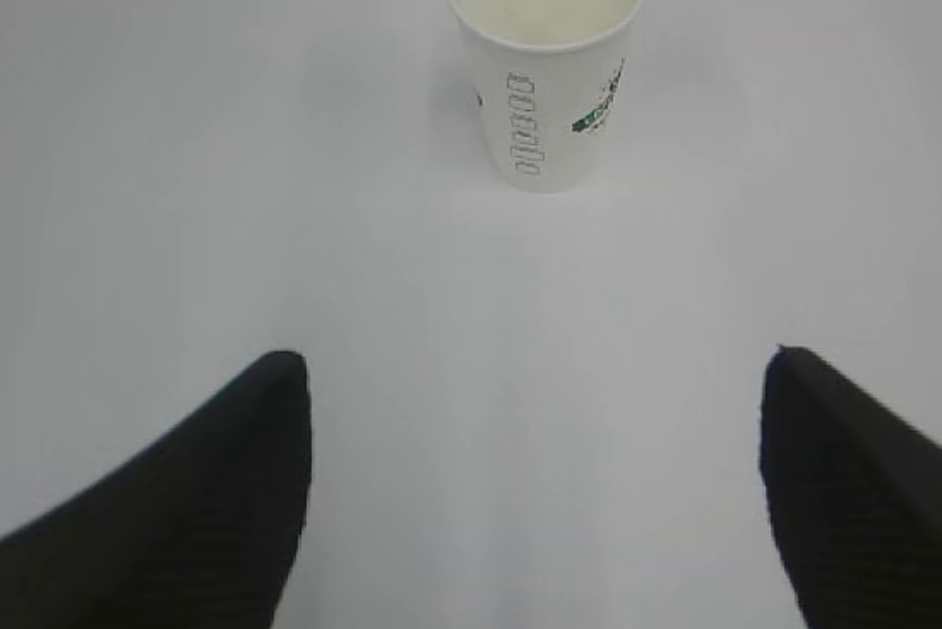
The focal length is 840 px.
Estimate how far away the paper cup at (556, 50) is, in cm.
38.4
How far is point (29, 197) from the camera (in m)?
0.444
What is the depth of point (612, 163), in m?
0.454
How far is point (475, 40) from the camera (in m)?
0.358
